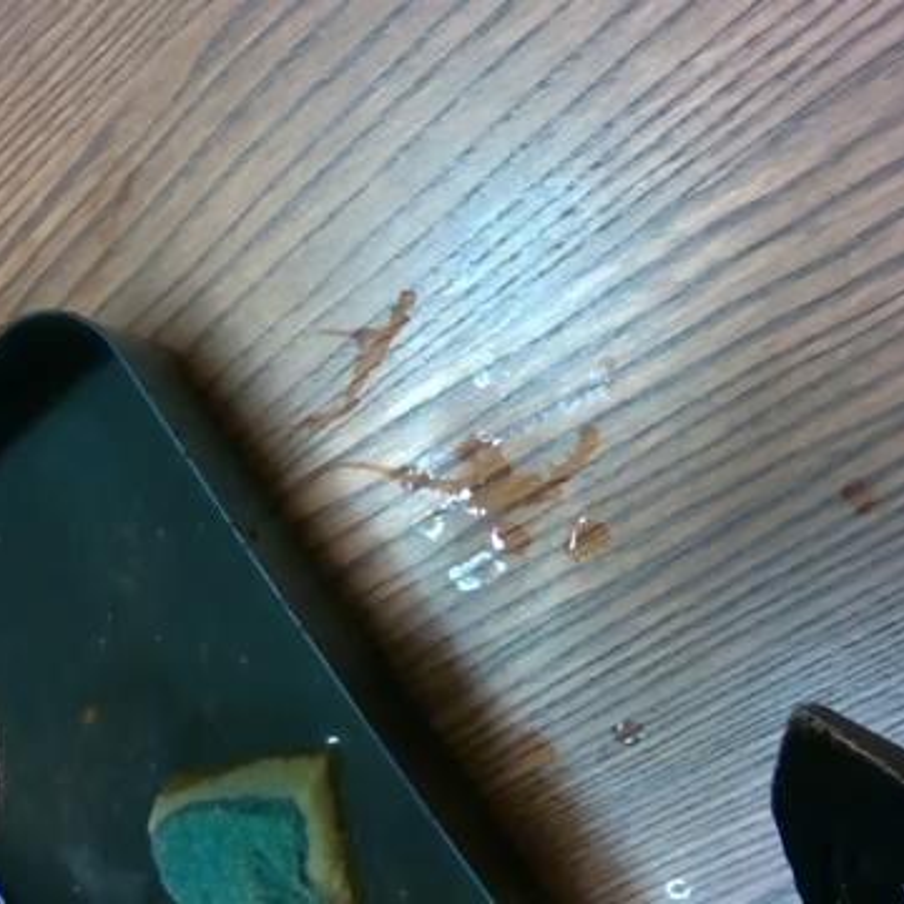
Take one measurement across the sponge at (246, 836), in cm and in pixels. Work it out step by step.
Real size ≈ 5.6 cm
Edge pixels: (152, 846), (345, 826)
Size in pixels = √((345 - 152)² + (846 - 826)²) = 194 px
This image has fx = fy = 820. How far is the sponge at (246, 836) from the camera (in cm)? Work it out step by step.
Depth = focal length · real size / size in pixels = 820 · 5.6 / 194 = 23.7 cm
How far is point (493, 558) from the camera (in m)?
0.225
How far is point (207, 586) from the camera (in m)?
0.246
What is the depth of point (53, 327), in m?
0.213
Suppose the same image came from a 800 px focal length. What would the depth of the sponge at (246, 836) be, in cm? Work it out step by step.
Depth = focal length · real size / size in pixels = 800 · 5.6 / 194 = 23.1 cm
